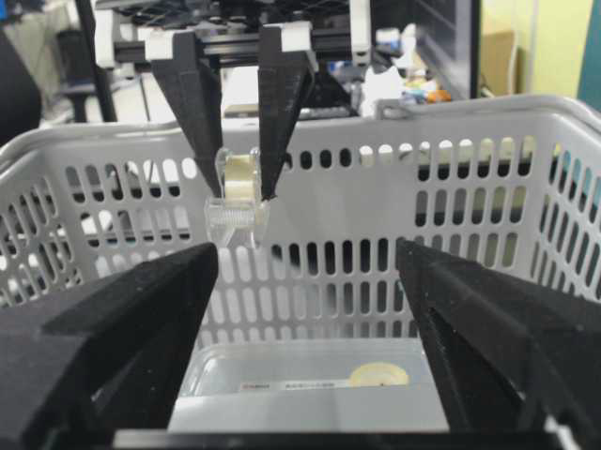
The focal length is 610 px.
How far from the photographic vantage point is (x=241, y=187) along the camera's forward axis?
9.40 inches

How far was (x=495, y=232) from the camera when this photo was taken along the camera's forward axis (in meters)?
0.40

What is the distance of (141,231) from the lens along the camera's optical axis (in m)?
0.39

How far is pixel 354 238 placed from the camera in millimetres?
399

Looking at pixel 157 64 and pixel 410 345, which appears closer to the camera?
pixel 157 64

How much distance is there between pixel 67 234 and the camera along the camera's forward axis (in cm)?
39.8

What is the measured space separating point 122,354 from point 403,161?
305 millimetres

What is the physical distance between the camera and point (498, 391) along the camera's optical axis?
0.12 metres

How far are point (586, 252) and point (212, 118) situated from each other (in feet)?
0.72

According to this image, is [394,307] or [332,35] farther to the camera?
[394,307]

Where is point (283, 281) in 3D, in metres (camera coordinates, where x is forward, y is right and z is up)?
(0.413, -0.009, -0.032)

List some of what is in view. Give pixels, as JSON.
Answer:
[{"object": "shopping basket", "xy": [488, 122]}]

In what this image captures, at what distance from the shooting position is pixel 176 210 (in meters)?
0.38

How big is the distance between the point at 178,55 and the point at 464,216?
221 mm

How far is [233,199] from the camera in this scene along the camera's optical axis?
23.6cm

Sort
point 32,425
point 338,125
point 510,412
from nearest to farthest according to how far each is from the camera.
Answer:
1. point 32,425
2. point 510,412
3. point 338,125

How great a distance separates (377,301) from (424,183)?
0.09 meters

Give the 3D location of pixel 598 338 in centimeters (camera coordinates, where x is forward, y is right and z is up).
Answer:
(8.3, 4.1, -1.4)
